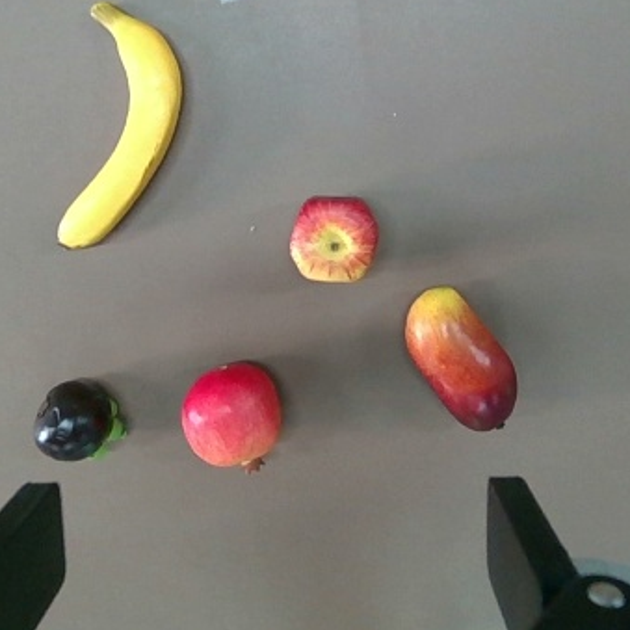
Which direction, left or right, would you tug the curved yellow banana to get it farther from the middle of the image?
left
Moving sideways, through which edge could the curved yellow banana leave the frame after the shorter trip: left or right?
left
